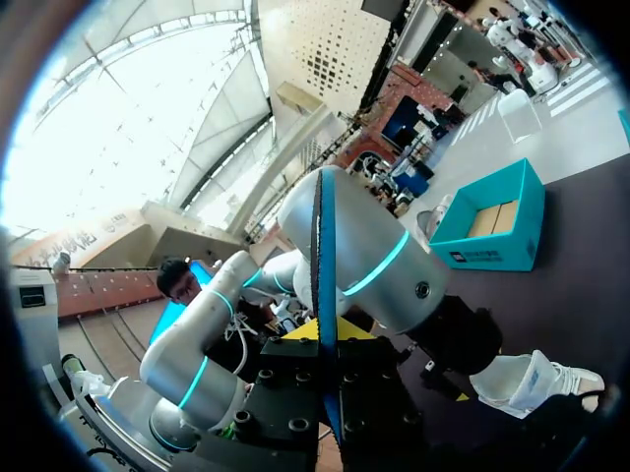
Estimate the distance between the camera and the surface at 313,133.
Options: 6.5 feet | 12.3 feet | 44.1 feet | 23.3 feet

23.3 feet

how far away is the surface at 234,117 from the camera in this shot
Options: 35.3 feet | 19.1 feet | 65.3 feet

19.1 feet

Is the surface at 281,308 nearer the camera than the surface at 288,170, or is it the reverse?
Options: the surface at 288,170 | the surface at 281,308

the surface at 281,308

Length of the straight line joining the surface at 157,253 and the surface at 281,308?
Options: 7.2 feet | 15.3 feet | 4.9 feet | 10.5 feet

15.3 feet

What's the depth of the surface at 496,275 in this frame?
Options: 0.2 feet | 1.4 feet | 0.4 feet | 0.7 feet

1.4 feet

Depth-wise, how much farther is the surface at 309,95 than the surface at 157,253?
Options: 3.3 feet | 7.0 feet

7.0 feet

